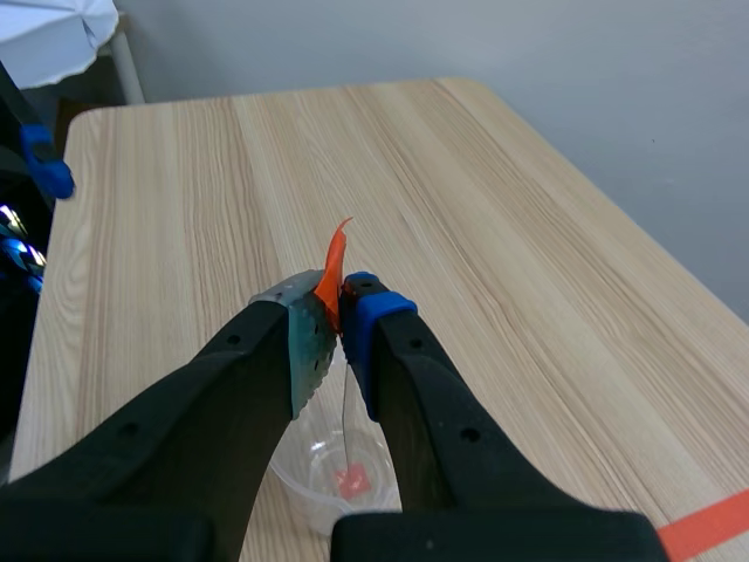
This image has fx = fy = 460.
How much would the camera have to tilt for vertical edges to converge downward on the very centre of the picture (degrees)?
43 degrees.
